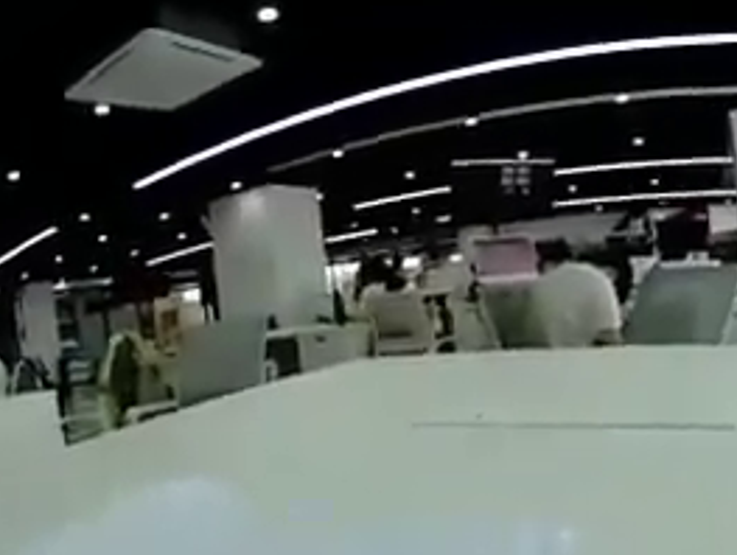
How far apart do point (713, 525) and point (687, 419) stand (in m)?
0.228

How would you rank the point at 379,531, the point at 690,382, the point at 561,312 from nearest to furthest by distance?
the point at 379,531, the point at 690,382, the point at 561,312

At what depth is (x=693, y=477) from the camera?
0.982 ft

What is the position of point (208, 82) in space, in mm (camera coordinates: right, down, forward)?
(-1041, -1327, 3670)

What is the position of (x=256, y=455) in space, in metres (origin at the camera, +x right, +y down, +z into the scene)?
(-0.103, 0.156, 0.508)

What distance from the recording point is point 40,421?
6.423 feet

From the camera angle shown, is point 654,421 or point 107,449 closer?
point 654,421

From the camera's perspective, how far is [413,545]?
10.30 inches

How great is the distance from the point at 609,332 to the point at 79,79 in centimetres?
318.6

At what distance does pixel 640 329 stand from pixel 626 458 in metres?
1.054

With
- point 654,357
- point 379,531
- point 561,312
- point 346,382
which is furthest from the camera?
point 561,312

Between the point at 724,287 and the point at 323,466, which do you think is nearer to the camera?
the point at 323,466

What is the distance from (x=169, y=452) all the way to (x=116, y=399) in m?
2.153

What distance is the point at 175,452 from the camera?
1.832 ft

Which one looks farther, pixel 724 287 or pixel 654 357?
pixel 724 287

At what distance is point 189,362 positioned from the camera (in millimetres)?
2723

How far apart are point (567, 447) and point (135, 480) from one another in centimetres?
36.0

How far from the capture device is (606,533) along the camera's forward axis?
243 mm

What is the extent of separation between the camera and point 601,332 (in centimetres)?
231.0

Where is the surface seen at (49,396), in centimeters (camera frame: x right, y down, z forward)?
(-123.7, 37.9, 201.4)

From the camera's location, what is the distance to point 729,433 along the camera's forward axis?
1.242 ft

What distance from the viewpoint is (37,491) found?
0.468m

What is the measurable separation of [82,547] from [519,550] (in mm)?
253
